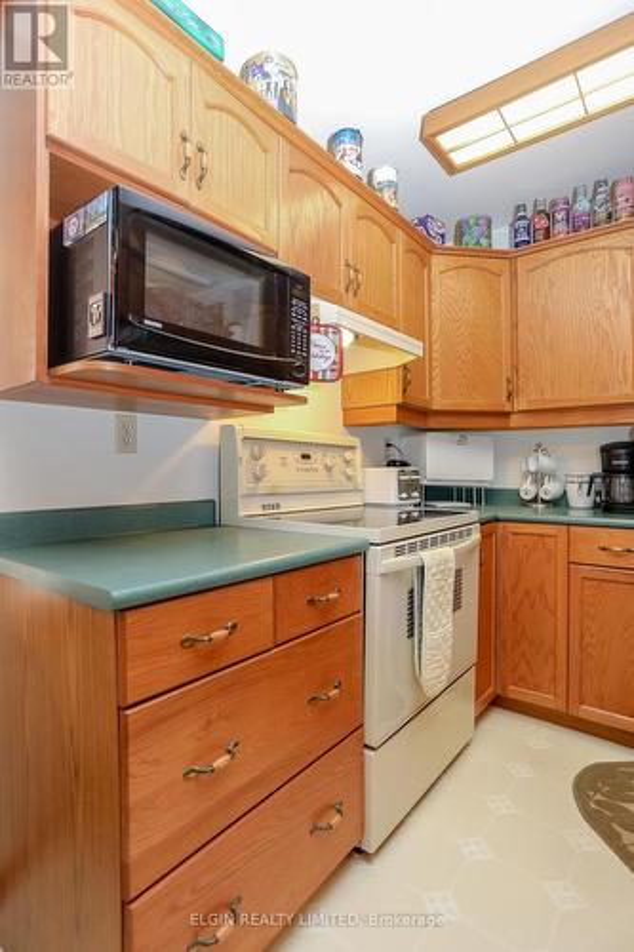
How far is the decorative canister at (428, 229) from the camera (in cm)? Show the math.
Opposite edges: (416, 216), (446, 243)
Real size ≈ 19.7 cm
Size in pixels = √((446 − 416)² + (243 − 216)²) = 40 px
Focal length ≈ 510 px
Distance from the camera = focal length × real size ÷ size in pixels = 510 × 19.7 ÷ 40 = 251.2 cm
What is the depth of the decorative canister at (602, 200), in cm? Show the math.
Opposite edges: (600, 179), (601, 225)
Real size ≈ 20.9 cm
Size in pixels = √((601 − 600)² + (225 − 179)²) = 46 px
Distance from the camera = focal length × real size ÷ size in pixels = 510 × 20.9 ÷ 46 = 231.7 cm
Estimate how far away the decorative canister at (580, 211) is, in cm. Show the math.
Opposite edges: (580, 185), (580, 231)
Real size ≈ 21.6 cm
Size in pixels = 231 − 185 = 46 px
Distance from the camera = focal length × real size ÷ size in pixels = 510 × 21.6 ÷ 46 = 239.5 cm
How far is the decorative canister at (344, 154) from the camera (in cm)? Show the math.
Opposite edges: (355, 128), (355, 177)
Real size ≈ 17.9 cm
Size in pixels = 177 − 128 = 49 px
Distance from the camera = focal length × real size ÷ size in pixels = 510 × 17.9 ÷ 49 = 186.3 cm
